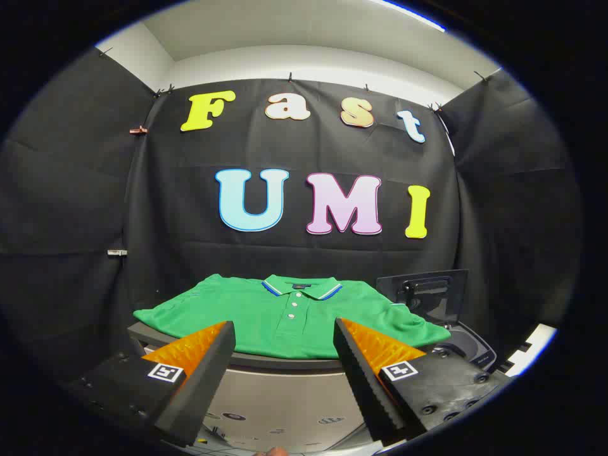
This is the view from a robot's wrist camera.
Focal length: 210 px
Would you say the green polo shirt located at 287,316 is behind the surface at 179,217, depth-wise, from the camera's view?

Nope.

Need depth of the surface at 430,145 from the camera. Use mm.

1026 mm.

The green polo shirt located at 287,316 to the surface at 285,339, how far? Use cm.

6 cm.

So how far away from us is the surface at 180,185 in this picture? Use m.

0.83 m.

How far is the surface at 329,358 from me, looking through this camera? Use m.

0.17 m.

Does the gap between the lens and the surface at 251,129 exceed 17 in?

Yep.

